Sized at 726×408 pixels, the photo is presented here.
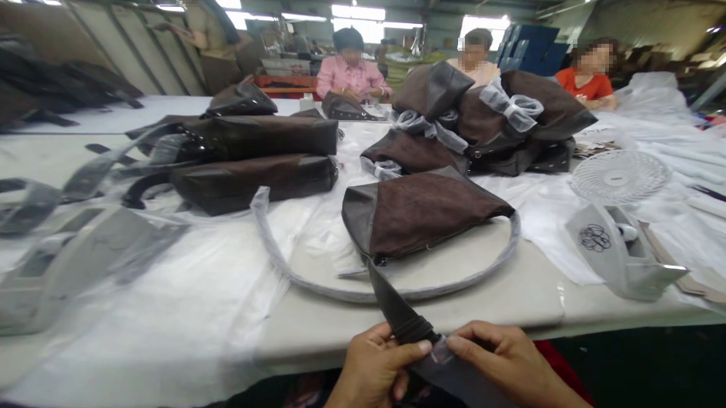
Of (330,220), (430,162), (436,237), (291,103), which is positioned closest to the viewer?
(436,237)

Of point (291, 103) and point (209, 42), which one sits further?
point (209, 42)

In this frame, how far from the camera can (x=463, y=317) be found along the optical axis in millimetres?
344

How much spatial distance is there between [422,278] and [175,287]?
1.234 feet

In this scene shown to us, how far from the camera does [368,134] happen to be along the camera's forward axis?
1.03m

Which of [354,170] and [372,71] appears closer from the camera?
[354,170]

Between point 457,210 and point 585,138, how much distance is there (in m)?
0.79

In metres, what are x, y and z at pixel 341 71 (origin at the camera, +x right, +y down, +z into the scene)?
(-0.136, -1.122, 1.519)

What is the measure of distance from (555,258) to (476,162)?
1.232 feet

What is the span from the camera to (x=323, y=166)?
0.58 meters

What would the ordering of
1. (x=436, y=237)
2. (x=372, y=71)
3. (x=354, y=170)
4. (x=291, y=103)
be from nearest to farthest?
(x=436, y=237), (x=354, y=170), (x=291, y=103), (x=372, y=71)

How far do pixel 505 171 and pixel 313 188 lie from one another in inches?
21.39

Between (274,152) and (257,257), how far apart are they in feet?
1.09

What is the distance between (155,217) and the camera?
55.8 cm

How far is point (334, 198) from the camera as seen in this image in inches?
23.98

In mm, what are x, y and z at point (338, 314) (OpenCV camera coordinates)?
(-33, 211, 371)

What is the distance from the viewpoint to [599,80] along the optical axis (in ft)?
4.35

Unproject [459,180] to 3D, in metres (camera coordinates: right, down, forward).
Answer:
(0.212, -0.068, 0.499)

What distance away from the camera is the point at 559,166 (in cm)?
65.2

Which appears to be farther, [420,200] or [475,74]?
[475,74]

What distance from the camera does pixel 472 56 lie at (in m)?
1.31

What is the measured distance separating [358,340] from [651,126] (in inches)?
72.55

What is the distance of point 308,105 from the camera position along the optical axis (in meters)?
1.29
